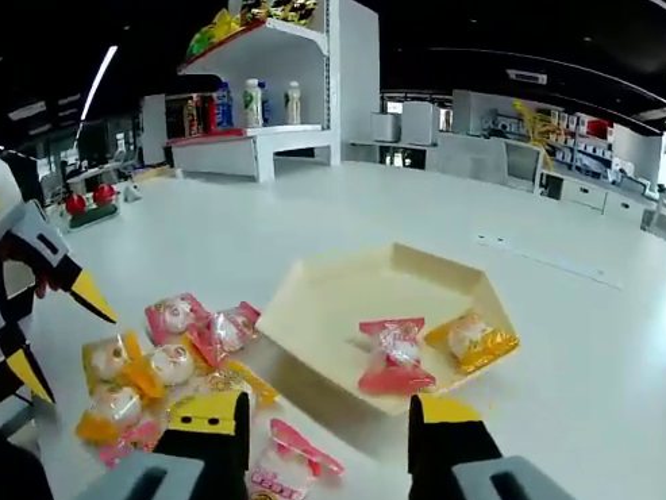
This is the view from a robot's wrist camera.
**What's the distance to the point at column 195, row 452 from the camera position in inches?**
2.1 inches

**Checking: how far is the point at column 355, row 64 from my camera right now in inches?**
104.4 inches

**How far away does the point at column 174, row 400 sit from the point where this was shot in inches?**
6.1 inches

